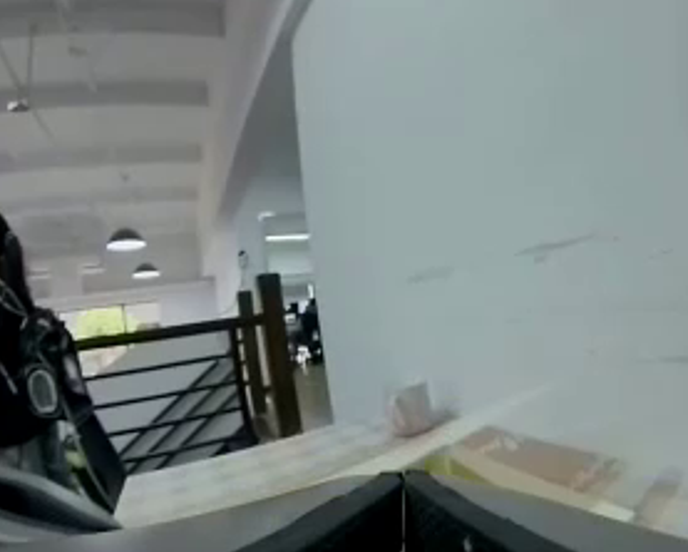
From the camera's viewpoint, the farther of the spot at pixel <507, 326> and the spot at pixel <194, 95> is the spot at pixel <194, 95>.
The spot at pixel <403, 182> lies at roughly 78.8 cm from the camera.
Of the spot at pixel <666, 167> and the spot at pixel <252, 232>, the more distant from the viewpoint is the spot at pixel <252, 232>.
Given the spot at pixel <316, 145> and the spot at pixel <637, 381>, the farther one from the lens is the spot at pixel <316, 145>.
